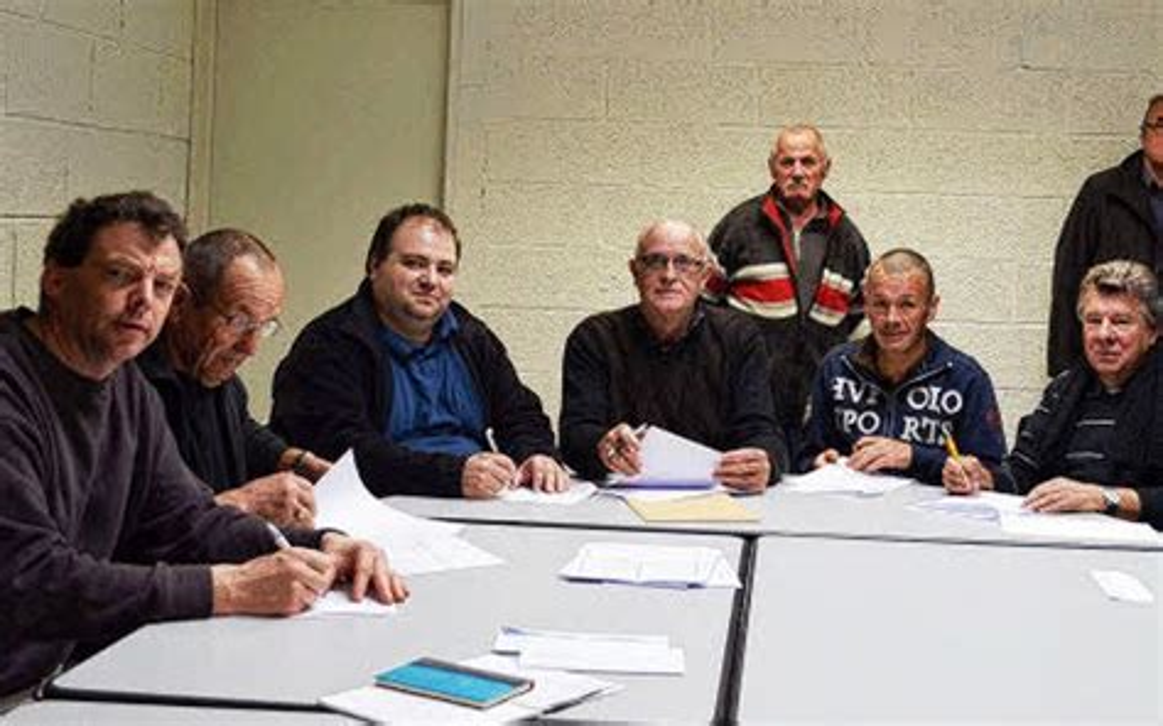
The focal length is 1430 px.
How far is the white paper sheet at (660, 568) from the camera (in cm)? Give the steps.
Edge pixels: (563, 566), (737, 574)
Actual size: about 25.6 cm
Size in pixels = sqrt((737 - 563)^2 + (574 - 566)^2) = 174 px
Depth = focal length * actual size / size in pixels = 1430 * 25.6 / 174 = 210.4 cm
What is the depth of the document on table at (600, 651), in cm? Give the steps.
Edge pixels: (492, 646), (685, 657)
Actual size: about 22.0 cm
Size in pixels = sqrt((685 - 492)^2 + (657 - 646)^2) = 193 px
Depth = focal length * actual size / size in pixels = 1430 * 22.0 / 193 = 163.0 cm
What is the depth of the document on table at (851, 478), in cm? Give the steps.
Edge pixels: (786, 477), (910, 484)
Actual size: about 26.5 cm
Size in pixels = sqrt((910 - 786)^2 + (484 - 477)^2) = 124 px
Depth = focal length * actual size / size in pixels = 1430 * 26.5 / 124 = 305.6 cm
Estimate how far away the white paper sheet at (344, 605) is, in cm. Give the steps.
Edge pixels: (305, 611), (396, 609)
Actual size: about 11.6 cm
Size in pixels = sqrt((396 - 305)^2 + (611 - 609)^2) = 91 px
Depth = focal length * actual size / size in pixels = 1430 * 11.6 / 91 = 182.3 cm
